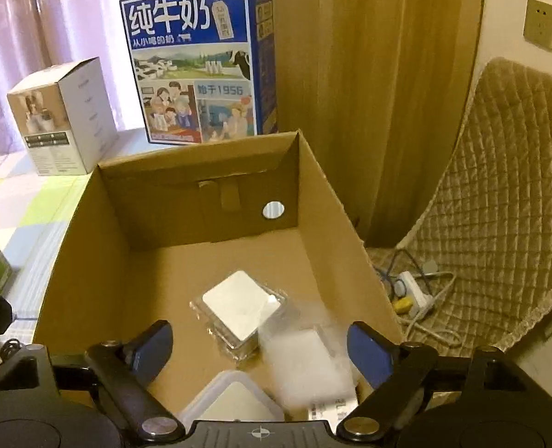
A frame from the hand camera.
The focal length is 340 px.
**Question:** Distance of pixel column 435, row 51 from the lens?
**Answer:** Seen from the camera, pixel column 435, row 51 lies at a depth of 62.0 centimetres.

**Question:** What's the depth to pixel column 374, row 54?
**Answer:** Pixel column 374, row 54 sits 62.0 centimetres from the camera.

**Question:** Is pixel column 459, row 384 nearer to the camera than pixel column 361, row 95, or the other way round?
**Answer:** When pixel column 361, row 95 and pixel column 459, row 384 are compared by distance to the camera, the closer is pixel column 459, row 384.

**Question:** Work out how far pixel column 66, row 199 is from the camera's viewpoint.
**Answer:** The range from the camera to pixel column 66, row 199 is 48.9 centimetres.

